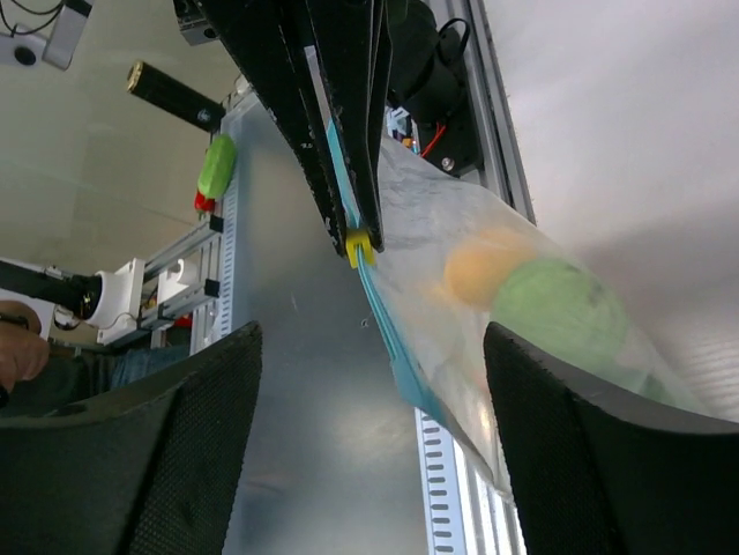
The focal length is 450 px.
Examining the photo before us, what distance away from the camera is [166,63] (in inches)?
48.83

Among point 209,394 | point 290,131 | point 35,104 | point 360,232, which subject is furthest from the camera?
point 35,104

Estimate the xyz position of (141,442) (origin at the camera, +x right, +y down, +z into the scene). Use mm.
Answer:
(-38, 27, 73)

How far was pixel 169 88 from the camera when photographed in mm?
810

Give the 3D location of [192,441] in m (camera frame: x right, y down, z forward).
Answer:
(-0.038, 0.033, 0.093)

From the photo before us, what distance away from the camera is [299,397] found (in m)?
0.571

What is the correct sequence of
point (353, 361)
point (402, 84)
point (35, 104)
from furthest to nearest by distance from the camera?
1. point (35, 104)
2. point (353, 361)
3. point (402, 84)

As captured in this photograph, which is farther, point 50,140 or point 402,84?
point 50,140

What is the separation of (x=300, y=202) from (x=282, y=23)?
1.799 feet

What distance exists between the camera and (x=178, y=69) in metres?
1.248

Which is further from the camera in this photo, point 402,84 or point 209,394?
point 402,84

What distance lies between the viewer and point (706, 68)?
35.6 centimetres

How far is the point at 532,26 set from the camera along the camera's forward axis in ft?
1.574

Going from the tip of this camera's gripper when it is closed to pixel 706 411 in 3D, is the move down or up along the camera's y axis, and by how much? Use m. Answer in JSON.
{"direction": "down", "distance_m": 0.072}

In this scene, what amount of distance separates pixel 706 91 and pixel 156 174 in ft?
4.701

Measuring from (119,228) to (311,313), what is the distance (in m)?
1.140

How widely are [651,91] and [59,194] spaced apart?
147.8 centimetres

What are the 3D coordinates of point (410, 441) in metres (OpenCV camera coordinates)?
(0.036, 0.161, 0.450)

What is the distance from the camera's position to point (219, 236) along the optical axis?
2.617 ft

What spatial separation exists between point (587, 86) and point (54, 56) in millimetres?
669

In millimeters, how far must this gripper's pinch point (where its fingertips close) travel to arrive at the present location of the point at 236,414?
50

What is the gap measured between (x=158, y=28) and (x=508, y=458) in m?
1.423

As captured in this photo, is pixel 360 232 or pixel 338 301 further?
pixel 338 301

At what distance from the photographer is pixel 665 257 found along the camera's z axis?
34.3 centimetres

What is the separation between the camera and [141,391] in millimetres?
89

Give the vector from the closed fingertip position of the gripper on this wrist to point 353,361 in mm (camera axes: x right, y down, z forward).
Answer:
(-23, 78, 377)

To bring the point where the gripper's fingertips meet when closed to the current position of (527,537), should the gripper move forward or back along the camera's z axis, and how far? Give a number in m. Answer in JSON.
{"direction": "back", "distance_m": 0.041}
